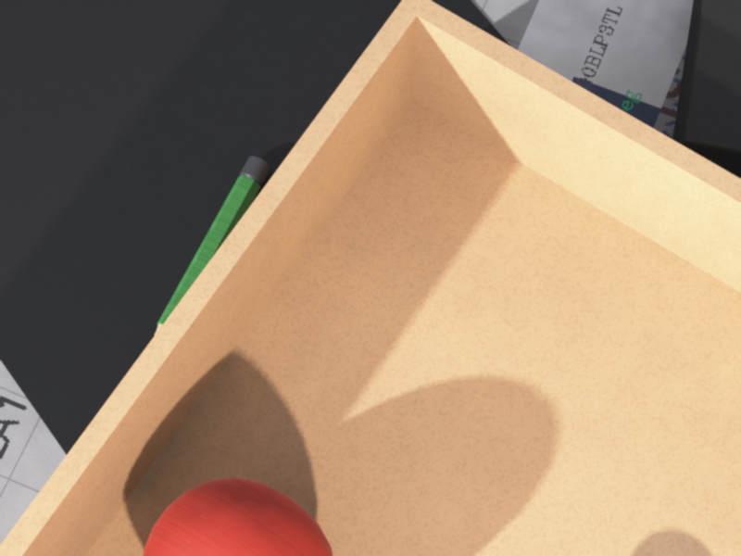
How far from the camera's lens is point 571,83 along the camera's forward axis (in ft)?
1.910

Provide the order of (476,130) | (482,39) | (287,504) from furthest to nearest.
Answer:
(476,130)
(482,39)
(287,504)

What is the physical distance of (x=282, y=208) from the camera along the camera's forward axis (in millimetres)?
575

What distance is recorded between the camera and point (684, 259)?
0.635m

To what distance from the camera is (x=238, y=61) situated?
67.0 cm

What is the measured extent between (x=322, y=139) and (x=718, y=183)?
14.5 centimetres

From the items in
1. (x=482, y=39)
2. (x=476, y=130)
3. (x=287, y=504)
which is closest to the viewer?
(x=287, y=504)

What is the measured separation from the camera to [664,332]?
0.625 metres

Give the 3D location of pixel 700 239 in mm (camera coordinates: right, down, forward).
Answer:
(129, -15, 611)

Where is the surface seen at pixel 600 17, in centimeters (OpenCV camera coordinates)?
(9.9, -11.3, 67.7)

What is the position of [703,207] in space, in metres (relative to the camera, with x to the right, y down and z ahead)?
(0.125, -0.027, 0.586)

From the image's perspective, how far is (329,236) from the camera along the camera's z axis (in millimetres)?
640

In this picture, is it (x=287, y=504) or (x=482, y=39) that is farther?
(x=482, y=39)

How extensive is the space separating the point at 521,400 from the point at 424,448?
1.69 inches

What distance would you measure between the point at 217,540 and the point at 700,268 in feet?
0.759

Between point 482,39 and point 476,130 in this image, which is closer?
point 482,39

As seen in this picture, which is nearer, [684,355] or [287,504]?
[287,504]

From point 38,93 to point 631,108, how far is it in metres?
0.252

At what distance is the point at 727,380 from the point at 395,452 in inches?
5.28

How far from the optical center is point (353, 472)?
0.608m

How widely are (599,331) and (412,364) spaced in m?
0.076

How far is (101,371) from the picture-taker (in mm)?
625

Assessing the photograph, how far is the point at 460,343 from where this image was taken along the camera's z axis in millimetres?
624
